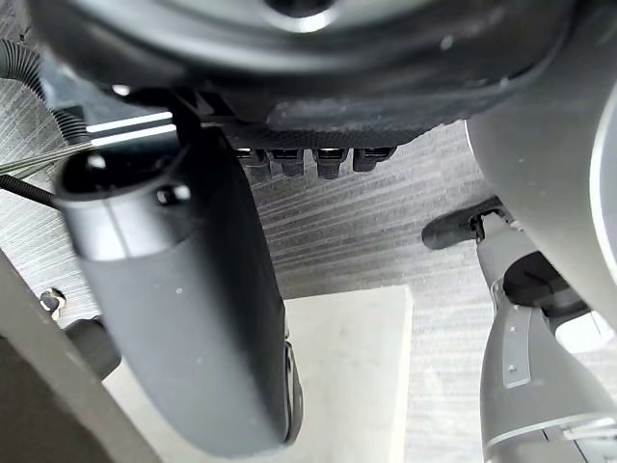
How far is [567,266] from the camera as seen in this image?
9.7 centimetres

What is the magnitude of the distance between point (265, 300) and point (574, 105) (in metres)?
0.086

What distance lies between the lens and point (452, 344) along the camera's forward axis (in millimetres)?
786

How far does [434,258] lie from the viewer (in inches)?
27.00

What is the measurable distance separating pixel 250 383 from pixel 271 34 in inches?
2.39

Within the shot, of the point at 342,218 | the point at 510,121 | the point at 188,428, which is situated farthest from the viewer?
the point at 342,218

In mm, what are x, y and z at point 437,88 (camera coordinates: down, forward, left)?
(-24, 48, -21)

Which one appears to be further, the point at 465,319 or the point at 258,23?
the point at 465,319

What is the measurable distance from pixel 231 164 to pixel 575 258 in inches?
4.21

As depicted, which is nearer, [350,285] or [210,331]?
[210,331]

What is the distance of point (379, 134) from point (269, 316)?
5.5 centimetres

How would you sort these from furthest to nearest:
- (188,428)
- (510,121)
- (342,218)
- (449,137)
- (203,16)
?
1. (342,218)
2. (449,137)
3. (510,121)
4. (188,428)
5. (203,16)

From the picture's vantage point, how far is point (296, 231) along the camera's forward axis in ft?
2.580

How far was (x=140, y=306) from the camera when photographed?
0.048 metres

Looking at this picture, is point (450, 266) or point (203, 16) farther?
point (450, 266)

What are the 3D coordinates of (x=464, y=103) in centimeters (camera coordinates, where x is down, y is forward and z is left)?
(-2.4, 5.2, -2.7)

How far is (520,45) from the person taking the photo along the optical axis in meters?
0.044

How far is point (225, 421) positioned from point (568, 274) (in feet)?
0.384

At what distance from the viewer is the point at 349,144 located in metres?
0.087

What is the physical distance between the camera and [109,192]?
0.140ft

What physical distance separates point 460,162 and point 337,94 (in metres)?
0.618

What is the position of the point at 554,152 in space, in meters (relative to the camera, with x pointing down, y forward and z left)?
(-0.022, 0.078, -0.065)

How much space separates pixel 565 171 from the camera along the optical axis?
0.253ft
